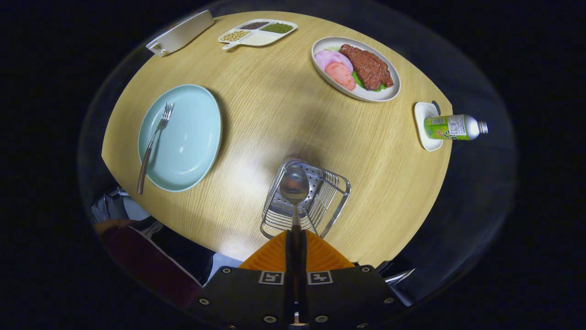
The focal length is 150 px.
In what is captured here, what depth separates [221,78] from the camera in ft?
0.65

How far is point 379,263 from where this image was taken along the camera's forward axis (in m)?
0.32

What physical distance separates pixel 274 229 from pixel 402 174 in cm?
29.2

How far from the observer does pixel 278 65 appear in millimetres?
208

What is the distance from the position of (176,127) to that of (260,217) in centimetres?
24.6

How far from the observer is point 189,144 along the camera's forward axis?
0.673ft

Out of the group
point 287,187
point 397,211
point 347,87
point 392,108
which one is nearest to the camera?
point 287,187

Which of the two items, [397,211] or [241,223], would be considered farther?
[397,211]

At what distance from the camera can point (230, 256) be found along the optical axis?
0.837 feet

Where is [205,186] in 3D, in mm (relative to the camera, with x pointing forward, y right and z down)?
(224, -157, 30)

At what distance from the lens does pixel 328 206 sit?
0.25 m

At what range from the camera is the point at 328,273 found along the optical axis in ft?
0.21

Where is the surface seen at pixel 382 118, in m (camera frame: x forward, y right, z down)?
(0.243, 0.168, -0.117)

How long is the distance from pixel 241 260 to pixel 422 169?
1.604 ft

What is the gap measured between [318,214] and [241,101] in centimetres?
25.8

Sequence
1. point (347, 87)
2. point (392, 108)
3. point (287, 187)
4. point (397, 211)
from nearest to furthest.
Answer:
1. point (287, 187)
2. point (347, 87)
3. point (392, 108)
4. point (397, 211)

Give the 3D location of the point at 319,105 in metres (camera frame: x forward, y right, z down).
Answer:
(0.229, 0.038, -0.128)

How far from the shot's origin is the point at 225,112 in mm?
211

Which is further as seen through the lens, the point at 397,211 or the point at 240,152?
the point at 397,211

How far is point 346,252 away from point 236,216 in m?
0.26

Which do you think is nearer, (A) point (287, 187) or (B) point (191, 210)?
(A) point (287, 187)

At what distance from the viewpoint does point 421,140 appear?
251 mm

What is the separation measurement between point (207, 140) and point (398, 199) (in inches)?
15.83
